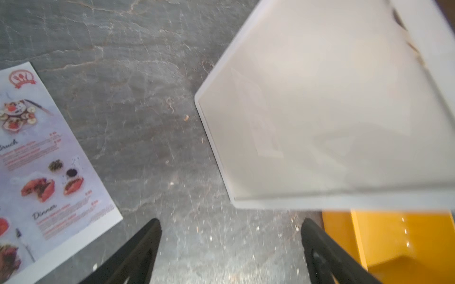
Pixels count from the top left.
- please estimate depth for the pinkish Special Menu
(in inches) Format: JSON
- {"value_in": 6.7}
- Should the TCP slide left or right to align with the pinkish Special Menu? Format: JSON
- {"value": "left"}
